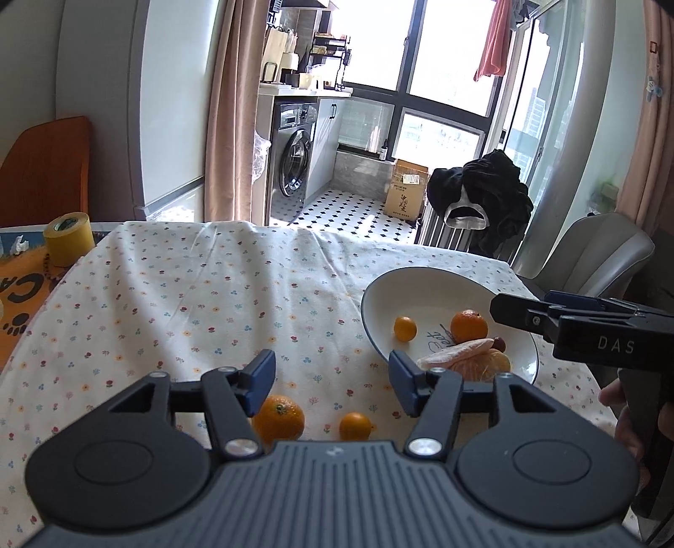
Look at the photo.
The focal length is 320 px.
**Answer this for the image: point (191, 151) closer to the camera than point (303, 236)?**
No

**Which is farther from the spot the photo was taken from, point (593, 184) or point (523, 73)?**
Point (523, 73)

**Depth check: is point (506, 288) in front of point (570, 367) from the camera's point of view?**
No

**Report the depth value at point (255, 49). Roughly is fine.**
Roughly 91 cm

